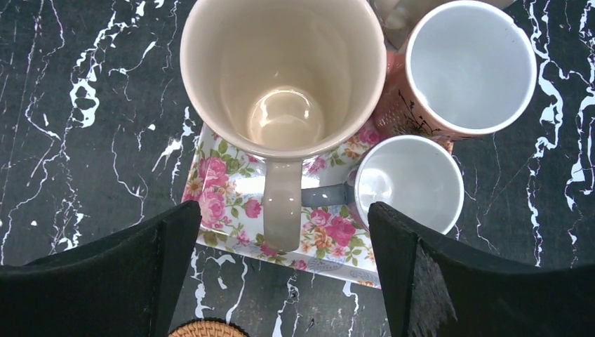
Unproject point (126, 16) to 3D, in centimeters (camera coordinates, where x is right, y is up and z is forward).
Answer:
(-15.6, 14.1, 27.5)

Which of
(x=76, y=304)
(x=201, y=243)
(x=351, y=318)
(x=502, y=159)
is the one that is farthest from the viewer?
(x=502, y=159)

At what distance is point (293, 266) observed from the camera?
9.74 inches

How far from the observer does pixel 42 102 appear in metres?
0.26

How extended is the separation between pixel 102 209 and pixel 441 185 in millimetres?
269

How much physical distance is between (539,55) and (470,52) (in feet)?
0.53

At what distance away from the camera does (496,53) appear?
191mm

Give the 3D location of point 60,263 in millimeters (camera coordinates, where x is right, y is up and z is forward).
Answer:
(-57, -22, 72)

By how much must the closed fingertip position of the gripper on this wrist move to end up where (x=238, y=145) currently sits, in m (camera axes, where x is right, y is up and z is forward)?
(-0.018, 0.029, -0.017)

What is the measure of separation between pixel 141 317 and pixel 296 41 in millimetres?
148

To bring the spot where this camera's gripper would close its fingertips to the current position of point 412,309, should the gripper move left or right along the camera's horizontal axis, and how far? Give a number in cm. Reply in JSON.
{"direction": "right", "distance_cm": 4.4}

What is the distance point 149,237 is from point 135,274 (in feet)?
0.04

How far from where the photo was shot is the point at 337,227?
267 millimetres

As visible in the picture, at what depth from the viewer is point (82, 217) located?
25.7cm

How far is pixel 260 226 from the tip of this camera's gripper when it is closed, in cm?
12.1

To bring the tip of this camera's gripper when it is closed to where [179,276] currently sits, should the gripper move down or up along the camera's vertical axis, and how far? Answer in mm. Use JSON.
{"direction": "down", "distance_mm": 26}

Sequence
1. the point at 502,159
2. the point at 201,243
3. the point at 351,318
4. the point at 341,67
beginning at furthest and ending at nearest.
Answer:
the point at 502,159, the point at 351,318, the point at 201,243, the point at 341,67

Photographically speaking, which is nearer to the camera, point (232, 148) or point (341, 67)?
point (341, 67)

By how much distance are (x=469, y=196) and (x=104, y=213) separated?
1.072ft

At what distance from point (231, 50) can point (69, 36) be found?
8.40 inches

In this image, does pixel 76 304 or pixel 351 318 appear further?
pixel 351 318

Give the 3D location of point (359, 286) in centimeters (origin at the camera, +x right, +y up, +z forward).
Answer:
(5.4, -10.1, 26.8)

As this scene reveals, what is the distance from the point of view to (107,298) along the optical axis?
77 mm

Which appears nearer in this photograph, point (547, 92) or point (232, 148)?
point (232, 148)

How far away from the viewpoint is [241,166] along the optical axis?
0.874 feet

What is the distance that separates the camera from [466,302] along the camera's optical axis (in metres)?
0.07

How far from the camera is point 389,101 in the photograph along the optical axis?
0.20m
